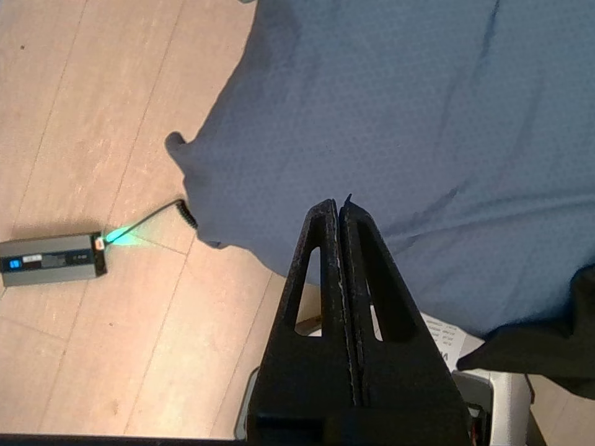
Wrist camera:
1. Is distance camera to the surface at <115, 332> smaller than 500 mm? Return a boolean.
false
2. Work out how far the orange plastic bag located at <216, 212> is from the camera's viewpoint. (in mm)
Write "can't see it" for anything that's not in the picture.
can't see it
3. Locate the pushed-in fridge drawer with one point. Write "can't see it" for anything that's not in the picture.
can't see it
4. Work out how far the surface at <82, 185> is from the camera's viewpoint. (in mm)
1006
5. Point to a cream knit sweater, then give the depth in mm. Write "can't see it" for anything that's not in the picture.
can't see it
